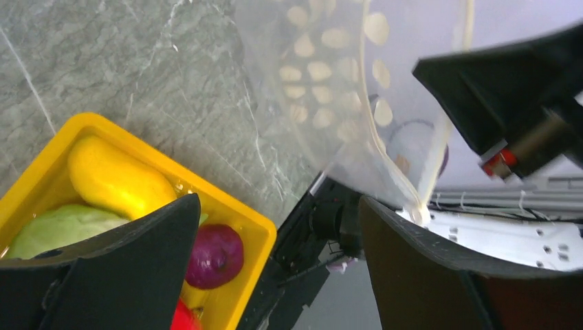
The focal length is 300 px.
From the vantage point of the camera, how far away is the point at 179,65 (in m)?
0.376

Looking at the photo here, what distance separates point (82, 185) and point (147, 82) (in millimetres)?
144

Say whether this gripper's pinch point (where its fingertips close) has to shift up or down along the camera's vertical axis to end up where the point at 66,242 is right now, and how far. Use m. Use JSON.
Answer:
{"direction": "down", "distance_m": 0.041}

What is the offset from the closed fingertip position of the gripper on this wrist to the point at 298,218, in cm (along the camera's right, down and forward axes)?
(1.9, 6.4, 31.7)

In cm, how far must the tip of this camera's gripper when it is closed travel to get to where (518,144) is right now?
12.7

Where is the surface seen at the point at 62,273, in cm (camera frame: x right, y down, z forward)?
(-4.7, 2.2, 6.0)

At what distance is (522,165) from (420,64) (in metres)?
0.095

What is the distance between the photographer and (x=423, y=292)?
7.8 centimetres

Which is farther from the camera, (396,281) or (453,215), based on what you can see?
(453,215)

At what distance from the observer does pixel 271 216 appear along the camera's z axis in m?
0.443

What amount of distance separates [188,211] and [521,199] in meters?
0.662

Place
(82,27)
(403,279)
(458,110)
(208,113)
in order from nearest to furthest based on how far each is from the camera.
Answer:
(403,279)
(458,110)
(82,27)
(208,113)

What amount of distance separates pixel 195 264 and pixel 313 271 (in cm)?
21.7

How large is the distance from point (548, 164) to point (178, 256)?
178 millimetres

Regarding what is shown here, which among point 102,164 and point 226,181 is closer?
point 102,164

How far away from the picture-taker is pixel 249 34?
441mm

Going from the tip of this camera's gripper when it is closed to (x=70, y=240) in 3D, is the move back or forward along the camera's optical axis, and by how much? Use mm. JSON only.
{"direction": "forward", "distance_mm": 79}

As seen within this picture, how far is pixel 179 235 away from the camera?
12.3 centimetres

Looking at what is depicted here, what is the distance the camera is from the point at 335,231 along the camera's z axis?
1.402ft

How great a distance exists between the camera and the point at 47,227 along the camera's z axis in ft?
0.762

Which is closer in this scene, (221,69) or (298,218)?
(221,69)

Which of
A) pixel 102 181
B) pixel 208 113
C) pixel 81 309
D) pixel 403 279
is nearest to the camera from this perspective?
pixel 81 309

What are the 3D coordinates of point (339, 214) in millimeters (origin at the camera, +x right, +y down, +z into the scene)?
(71, 70, 433)

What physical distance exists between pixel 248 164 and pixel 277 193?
2.55 inches

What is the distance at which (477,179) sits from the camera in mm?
628

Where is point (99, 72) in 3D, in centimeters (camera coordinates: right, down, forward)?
(-21.0, -10.4, 32.3)

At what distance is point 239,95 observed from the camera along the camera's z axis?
1.393 feet
